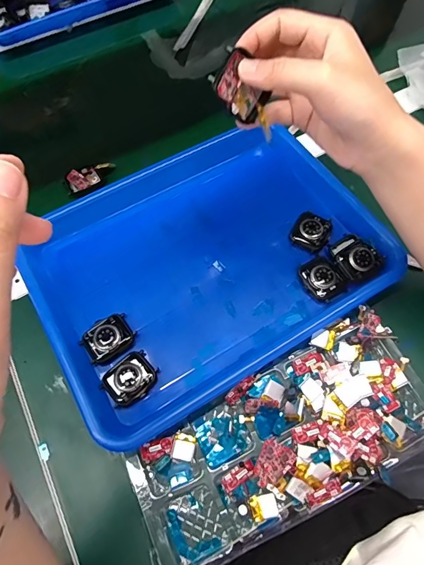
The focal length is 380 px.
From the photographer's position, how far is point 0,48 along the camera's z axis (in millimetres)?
597

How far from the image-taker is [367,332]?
35.4 centimetres

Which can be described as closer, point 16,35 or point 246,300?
point 246,300

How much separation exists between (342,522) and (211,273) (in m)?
0.28

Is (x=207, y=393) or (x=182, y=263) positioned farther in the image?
(x=182, y=263)

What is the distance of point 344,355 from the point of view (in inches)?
13.77

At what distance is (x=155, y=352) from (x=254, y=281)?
0.12m

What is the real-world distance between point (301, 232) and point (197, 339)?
0.496 feet

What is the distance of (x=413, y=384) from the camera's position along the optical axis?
1.097 ft

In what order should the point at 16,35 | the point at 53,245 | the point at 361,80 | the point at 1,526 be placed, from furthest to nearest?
the point at 16,35, the point at 53,245, the point at 361,80, the point at 1,526

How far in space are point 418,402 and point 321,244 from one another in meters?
0.17

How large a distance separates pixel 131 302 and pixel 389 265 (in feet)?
0.82

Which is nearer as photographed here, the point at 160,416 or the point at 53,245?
the point at 160,416

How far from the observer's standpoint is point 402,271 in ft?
1.16

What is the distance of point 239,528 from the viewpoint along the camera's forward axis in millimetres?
298

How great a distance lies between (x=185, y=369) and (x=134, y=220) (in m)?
0.17

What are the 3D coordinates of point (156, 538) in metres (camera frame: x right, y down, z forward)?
(-0.043, 0.197, 0.290)

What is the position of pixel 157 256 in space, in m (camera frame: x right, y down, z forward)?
(-0.057, -0.027, 0.396)

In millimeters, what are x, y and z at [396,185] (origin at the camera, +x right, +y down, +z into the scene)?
(134, -70, 273)

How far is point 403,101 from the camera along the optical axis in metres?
0.50

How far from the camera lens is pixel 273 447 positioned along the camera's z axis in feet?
1.02

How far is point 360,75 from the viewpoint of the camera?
234 mm

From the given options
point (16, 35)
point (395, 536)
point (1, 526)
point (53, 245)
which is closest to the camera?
point (1, 526)
